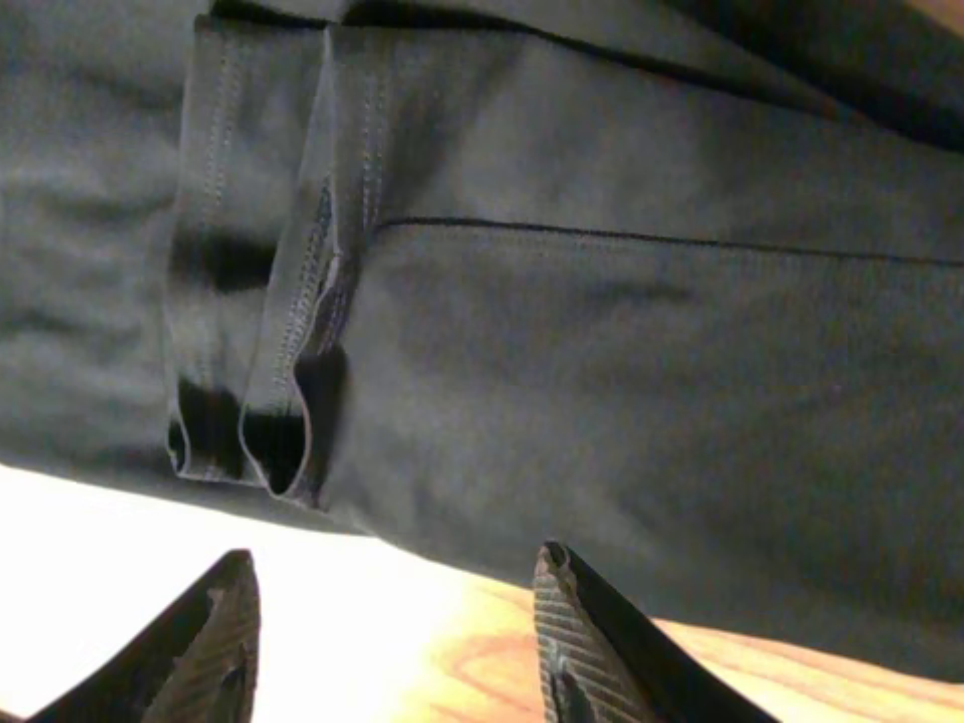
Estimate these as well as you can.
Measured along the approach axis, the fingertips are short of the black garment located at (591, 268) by 3.9 inches.
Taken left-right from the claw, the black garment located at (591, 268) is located 2.1 inches right.
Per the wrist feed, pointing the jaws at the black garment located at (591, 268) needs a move up.
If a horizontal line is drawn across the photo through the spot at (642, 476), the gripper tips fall below it.
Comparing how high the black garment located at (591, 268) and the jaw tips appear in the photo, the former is higher.
